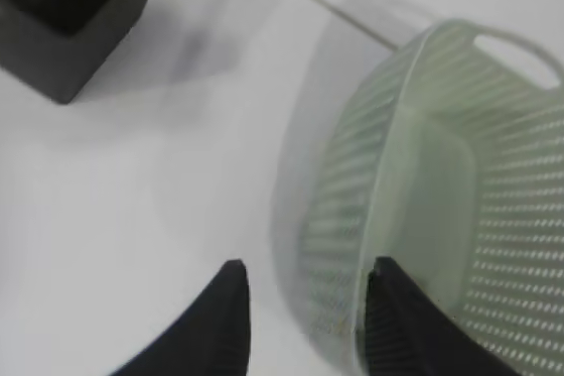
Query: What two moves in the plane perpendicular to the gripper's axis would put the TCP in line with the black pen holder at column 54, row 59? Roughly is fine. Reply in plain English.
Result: The in-plane displacement from the gripper axis to the black pen holder at column 54, row 59 amounts to 9 centimeters left and 3 centimeters up.
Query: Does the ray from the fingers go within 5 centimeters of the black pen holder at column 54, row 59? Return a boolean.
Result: False
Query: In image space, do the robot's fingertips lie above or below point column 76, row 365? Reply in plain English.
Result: The robot's fingertips appear above point column 76, row 365 in the image.
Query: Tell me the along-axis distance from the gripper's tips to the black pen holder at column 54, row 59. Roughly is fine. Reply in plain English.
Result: Moving straight along its axis, the tool tip reaches the level of the black pen holder at column 54, row 59 after 9 centimeters.
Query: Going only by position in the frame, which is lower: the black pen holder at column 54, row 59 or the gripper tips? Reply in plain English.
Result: The gripper tips are lower in the frame.
